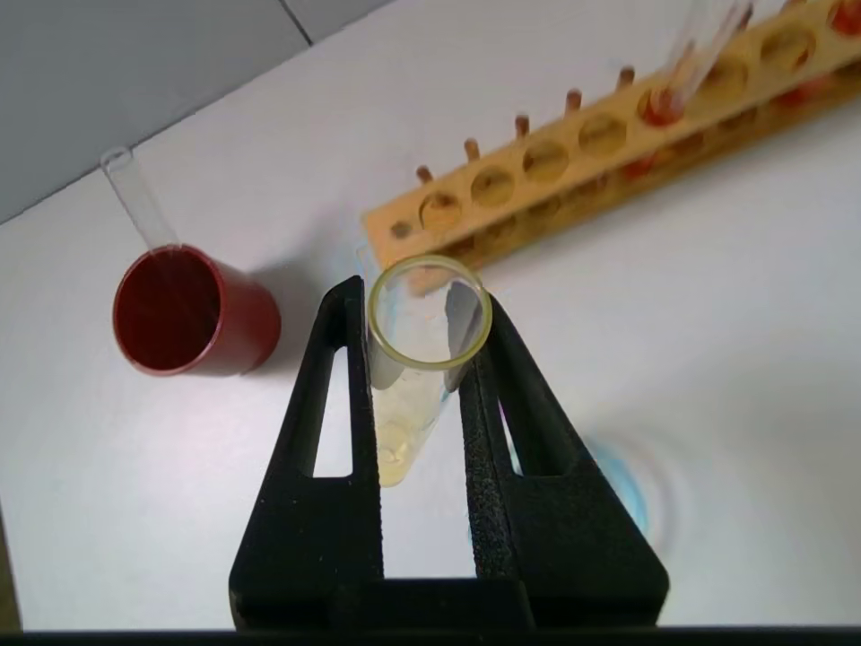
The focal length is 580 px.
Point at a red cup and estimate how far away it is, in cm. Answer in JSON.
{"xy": [194, 310], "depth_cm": 42.9}
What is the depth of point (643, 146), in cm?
29.0
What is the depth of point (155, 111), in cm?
46.8
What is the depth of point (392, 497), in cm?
38.8
